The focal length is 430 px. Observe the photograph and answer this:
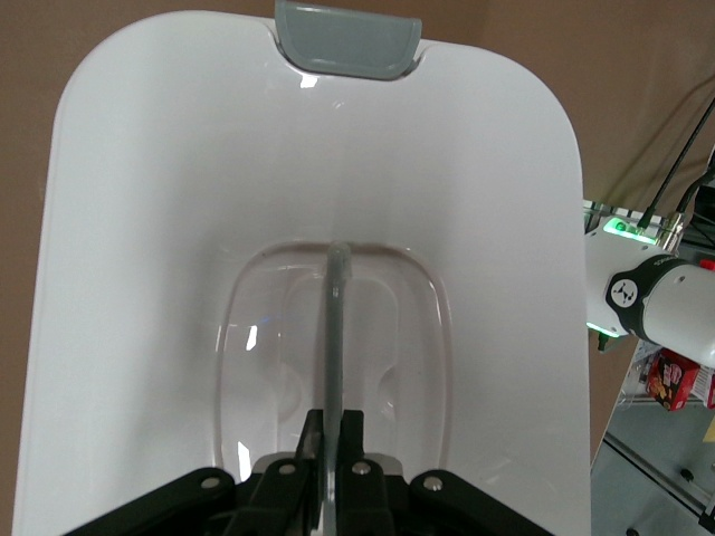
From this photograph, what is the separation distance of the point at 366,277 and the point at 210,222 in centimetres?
7.1

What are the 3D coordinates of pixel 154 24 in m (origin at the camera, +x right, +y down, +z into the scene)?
(-0.078, -0.094, 0.162)

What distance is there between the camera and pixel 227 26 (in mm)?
169

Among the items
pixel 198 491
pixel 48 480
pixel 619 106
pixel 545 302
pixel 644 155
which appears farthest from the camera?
pixel 644 155

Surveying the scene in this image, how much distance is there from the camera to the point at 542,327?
0.627 feet

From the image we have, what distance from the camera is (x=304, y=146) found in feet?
0.603

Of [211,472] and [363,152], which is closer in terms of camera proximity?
[211,472]

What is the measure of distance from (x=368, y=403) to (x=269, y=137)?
4.83 inches

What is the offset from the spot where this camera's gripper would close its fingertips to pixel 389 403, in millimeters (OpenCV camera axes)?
(23, -3, 31)

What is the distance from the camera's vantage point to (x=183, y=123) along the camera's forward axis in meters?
0.171

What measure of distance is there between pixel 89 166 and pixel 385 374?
14.5cm

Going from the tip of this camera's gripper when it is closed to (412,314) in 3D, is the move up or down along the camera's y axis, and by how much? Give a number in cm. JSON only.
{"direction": "up", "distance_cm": 4.3}

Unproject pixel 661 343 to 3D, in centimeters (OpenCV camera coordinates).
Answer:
(37.7, 8.8, 53.7)

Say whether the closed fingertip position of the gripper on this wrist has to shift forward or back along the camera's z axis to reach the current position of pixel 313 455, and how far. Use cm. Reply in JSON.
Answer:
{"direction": "back", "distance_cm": 3.5}

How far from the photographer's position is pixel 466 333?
19.3 centimetres

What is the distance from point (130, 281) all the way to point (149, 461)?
7.1cm

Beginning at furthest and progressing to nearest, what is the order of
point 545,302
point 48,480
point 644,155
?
point 644,155
point 545,302
point 48,480

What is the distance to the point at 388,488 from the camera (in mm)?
114

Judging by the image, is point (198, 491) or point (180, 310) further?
point (180, 310)

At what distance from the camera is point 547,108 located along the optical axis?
0.623 feet

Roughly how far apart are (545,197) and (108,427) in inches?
7.99

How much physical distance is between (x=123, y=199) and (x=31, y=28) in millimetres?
363

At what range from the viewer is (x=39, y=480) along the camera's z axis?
0.151 metres

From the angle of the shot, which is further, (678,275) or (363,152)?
(678,275)

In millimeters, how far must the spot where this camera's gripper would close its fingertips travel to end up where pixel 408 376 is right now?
47

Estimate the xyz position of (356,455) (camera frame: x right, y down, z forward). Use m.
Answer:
(-0.001, 0.053, 0.126)

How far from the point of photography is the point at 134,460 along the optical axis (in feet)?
0.549
